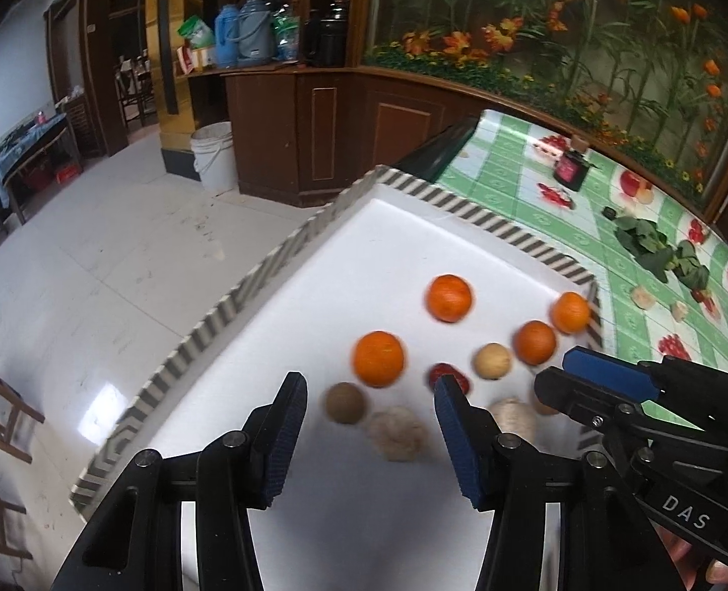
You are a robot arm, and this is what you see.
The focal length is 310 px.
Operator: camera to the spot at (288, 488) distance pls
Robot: about 12.9 cm
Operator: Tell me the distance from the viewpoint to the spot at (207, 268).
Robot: about 124.9 cm
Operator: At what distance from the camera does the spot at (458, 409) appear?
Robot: about 9.1 cm
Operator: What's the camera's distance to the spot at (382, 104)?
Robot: about 115.7 cm
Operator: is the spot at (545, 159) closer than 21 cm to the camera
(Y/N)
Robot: N
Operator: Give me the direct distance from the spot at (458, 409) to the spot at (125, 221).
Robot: about 210.0 cm
